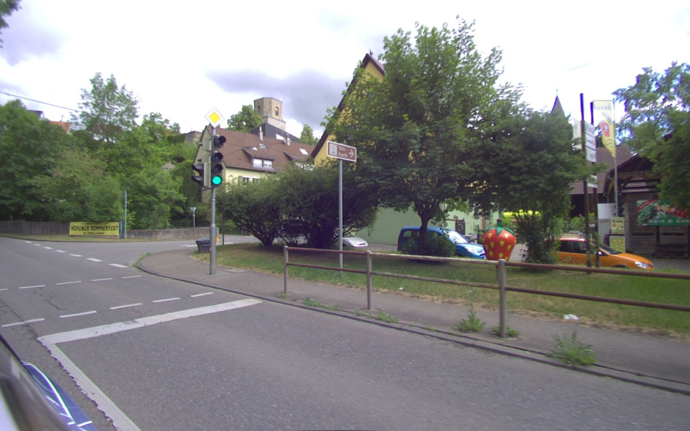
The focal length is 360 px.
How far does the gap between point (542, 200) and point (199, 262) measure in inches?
454

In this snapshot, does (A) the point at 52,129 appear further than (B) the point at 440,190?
Yes

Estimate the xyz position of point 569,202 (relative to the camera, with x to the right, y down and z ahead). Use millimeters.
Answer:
(5620, -284, 8757)

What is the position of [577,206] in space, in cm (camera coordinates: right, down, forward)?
(586, -19, 883)

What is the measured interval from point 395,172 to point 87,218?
28812 mm

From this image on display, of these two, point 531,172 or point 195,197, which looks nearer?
point 531,172

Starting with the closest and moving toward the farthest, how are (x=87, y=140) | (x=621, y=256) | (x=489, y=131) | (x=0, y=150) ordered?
(x=489, y=131)
(x=621, y=256)
(x=0, y=150)
(x=87, y=140)

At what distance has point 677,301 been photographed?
223 inches

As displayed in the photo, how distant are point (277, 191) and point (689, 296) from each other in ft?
39.6

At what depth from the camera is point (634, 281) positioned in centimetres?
779

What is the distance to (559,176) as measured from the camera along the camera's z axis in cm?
815

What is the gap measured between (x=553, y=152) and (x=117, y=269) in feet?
45.2

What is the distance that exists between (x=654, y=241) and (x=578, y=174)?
49.3 feet

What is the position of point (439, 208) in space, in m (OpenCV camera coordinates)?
(3.14, -0.17, 11.29)

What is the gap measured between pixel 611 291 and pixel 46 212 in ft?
138

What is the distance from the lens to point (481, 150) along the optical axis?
9508mm

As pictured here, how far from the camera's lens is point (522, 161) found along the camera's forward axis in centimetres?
877

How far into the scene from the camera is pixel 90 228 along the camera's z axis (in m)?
28.1

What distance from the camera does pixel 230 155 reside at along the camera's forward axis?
46.2m

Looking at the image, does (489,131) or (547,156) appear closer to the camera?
(547,156)

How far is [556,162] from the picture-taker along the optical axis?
27.3 feet

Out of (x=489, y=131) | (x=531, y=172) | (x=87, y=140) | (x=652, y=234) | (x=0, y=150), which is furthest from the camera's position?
(x=87, y=140)

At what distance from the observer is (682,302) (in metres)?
5.66
